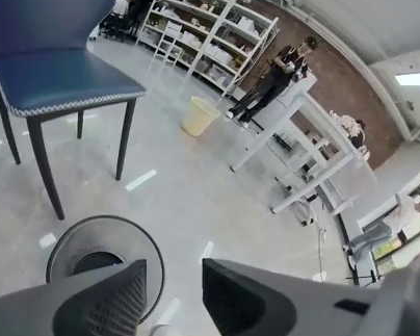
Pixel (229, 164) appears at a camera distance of 1387 millimeters.
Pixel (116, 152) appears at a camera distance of 728 millimeters.
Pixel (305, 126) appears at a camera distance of 3615 millimeters.
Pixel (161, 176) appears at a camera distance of 822 millimeters.
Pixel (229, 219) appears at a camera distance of 924 millimeters.
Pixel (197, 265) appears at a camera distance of 608 millimeters.
